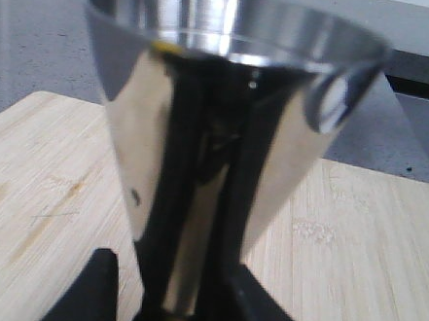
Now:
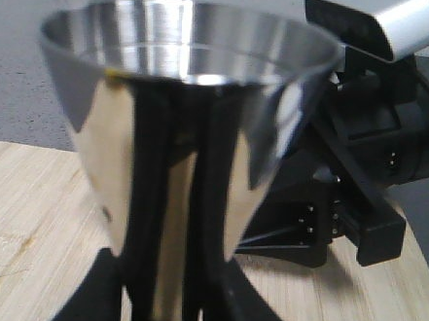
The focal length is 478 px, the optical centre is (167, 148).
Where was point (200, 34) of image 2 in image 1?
moved
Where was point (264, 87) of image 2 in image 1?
moved
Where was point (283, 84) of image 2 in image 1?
moved
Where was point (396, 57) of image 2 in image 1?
moved
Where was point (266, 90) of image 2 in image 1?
moved
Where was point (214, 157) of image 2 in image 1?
moved
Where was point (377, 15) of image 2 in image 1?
moved
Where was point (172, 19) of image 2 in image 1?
moved
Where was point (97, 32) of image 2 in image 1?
moved
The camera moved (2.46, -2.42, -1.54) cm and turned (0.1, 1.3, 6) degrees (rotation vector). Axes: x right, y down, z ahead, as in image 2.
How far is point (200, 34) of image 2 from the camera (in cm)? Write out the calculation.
Match in image 1: it moved, so can't triangulate
Depth ≈ 11.0 cm
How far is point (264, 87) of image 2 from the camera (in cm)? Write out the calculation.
Match in image 1: it moved, so can't triangulate
Depth ≈ 6.4 cm
